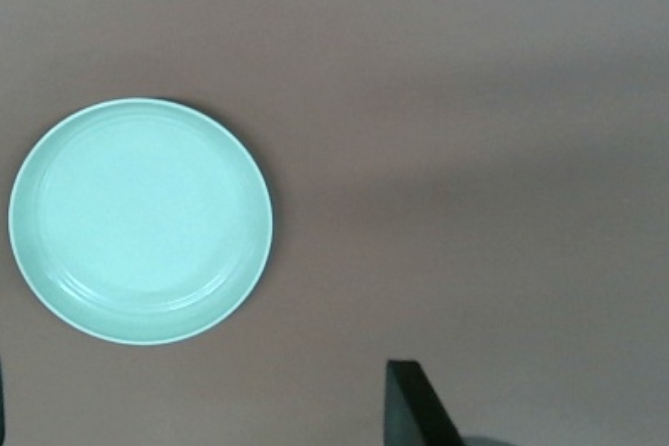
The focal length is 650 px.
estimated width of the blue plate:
197 mm.
